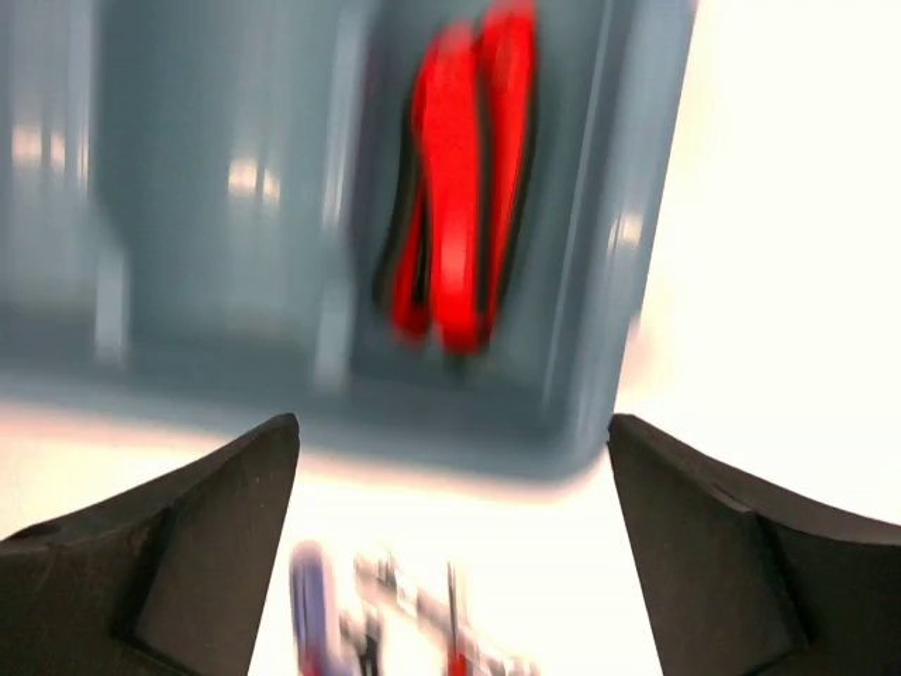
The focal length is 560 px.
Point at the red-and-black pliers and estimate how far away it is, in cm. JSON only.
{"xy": [442, 275], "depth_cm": 27.7}
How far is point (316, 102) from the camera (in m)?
0.30
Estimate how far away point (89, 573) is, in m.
0.07
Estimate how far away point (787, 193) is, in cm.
30.7
